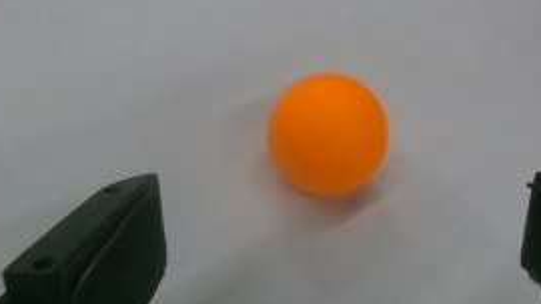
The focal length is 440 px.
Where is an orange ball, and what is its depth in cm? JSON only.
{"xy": [327, 131], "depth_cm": 12.9}
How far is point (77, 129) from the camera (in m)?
0.15
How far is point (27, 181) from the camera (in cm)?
13.8
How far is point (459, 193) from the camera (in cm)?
16.6
